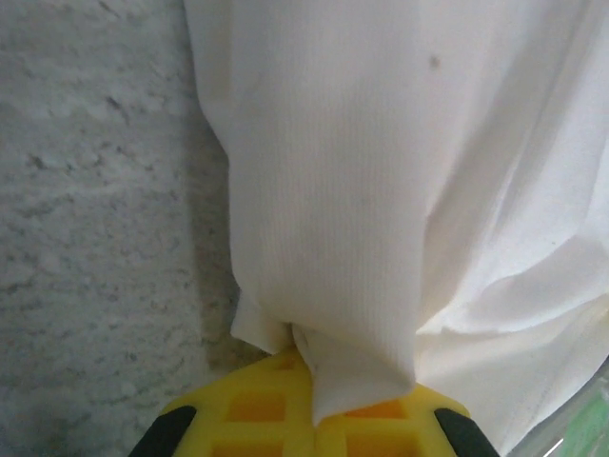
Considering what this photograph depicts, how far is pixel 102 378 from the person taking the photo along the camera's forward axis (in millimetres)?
68

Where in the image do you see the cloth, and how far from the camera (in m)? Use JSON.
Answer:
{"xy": [381, 238], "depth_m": 0.058}

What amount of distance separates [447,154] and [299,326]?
0.172 ft

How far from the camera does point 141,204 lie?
0.205 ft

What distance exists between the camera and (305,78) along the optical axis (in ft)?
0.177

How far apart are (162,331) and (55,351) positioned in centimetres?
1.7

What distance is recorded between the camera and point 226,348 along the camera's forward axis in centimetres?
8.1

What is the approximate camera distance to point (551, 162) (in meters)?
0.102

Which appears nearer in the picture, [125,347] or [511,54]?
[125,347]

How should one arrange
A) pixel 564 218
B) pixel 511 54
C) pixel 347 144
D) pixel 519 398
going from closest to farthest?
1. pixel 347 144
2. pixel 511 54
3. pixel 564 218
4. pixel 519 398

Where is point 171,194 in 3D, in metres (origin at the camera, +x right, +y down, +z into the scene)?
(-0.024, -0.006, 0.065)

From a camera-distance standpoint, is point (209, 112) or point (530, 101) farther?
point (530, 101)

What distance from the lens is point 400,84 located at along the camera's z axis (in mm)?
57

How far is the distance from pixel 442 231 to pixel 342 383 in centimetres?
4.6

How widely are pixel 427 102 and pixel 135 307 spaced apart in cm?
7.1

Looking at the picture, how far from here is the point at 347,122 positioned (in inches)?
2.22

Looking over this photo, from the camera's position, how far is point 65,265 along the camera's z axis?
0.194 feet

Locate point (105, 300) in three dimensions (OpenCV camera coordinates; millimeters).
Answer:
(-35, 12, 64)
